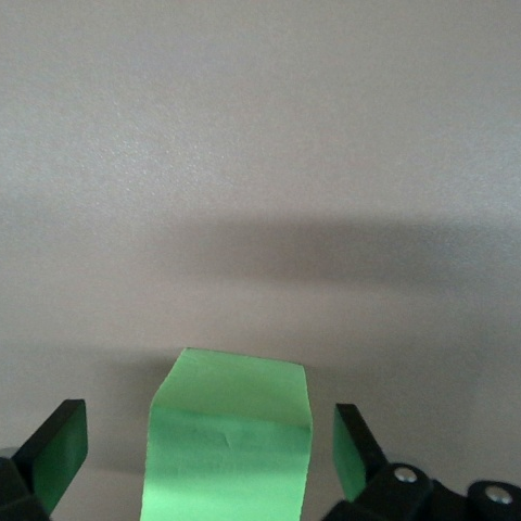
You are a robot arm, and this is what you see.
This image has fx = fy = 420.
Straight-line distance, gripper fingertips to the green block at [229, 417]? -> Looks like 0.014 m.
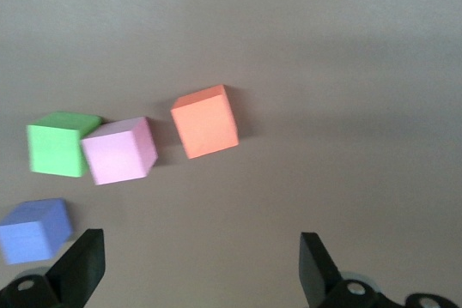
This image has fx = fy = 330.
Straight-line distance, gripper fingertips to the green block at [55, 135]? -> Looks like 0.297 m.
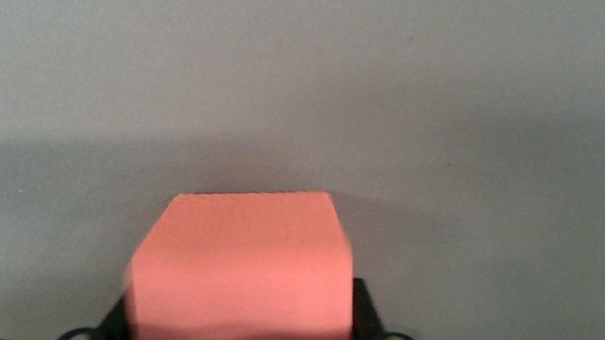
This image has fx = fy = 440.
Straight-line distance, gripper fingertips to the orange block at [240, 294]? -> Looks like 0.053 m.
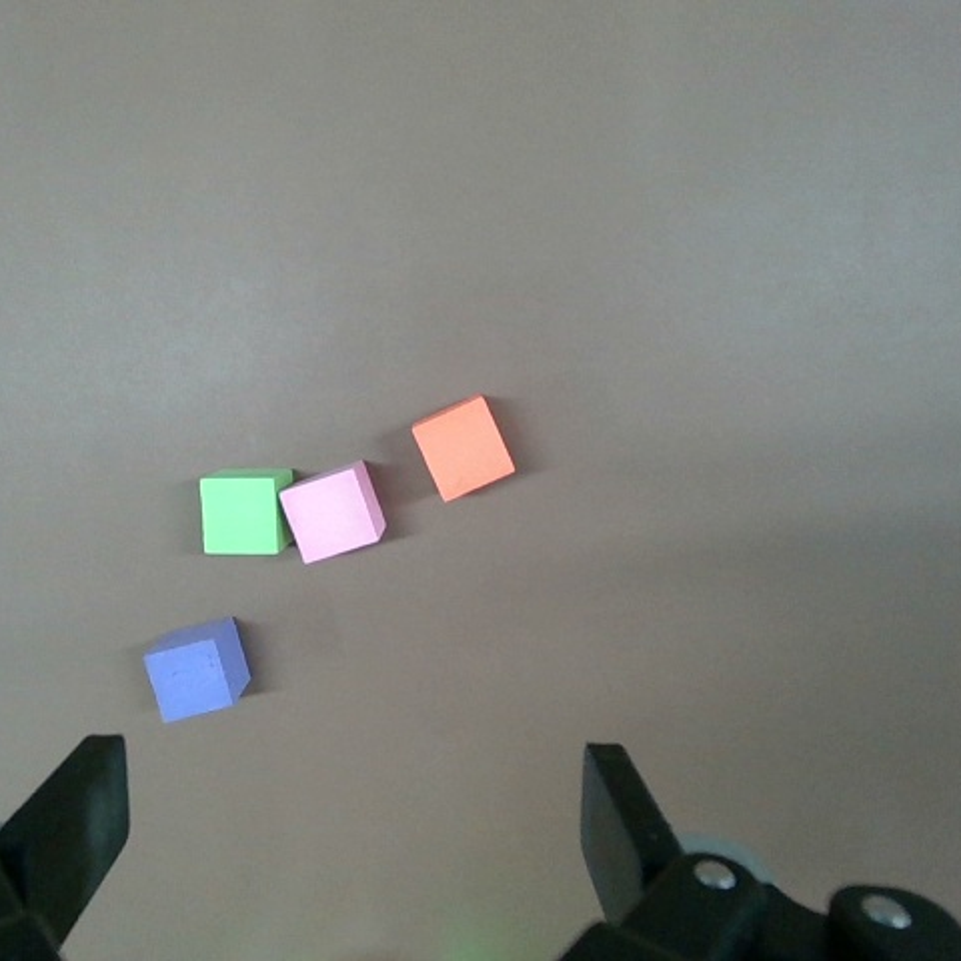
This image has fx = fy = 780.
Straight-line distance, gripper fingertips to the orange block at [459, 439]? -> Looks like 0.441 m.
